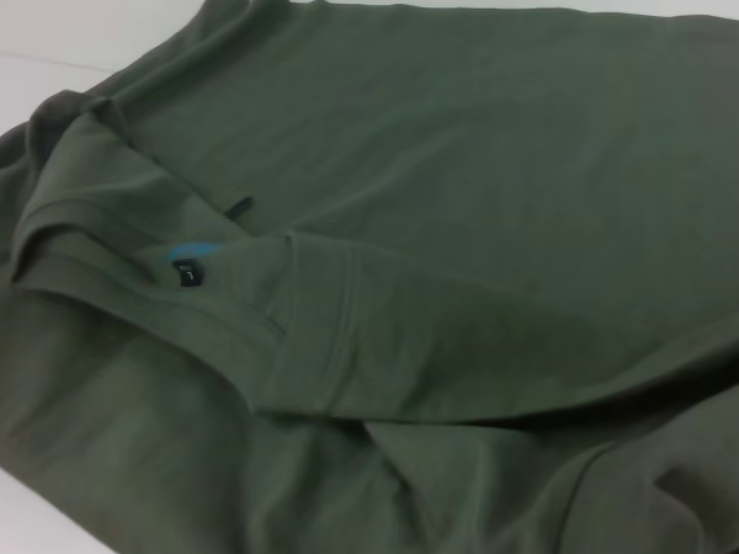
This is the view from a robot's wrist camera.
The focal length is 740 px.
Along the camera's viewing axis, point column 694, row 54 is 42.4 cm out.
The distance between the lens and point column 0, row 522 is 28.9 cm.
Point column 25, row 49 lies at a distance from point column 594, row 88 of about 50.0 cm.
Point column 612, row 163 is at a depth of 36.9 cm.
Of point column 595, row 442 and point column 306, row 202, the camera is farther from point column 306, row 202.
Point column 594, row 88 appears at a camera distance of 42.1 cm.
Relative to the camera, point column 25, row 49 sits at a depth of 66.5 cm.
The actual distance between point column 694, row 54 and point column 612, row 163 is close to 10.9 cm.
